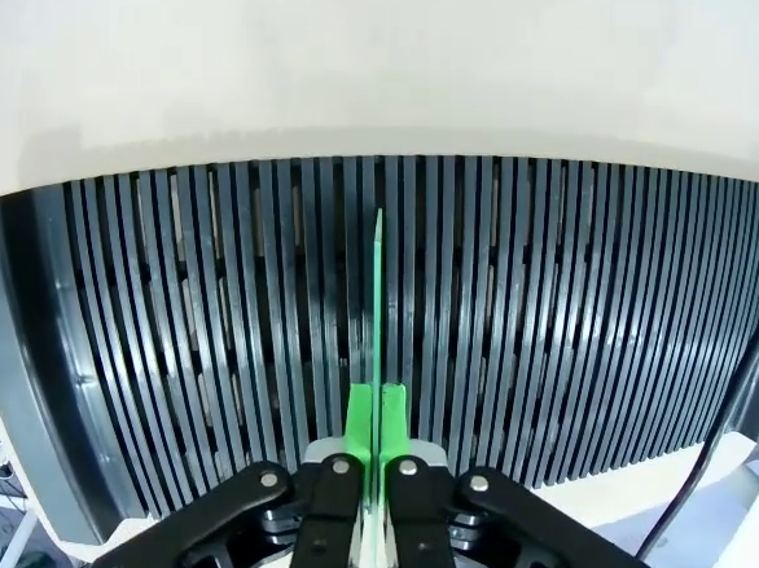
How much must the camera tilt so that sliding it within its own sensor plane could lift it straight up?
71 deg
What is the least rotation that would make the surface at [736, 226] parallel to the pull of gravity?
88 deg
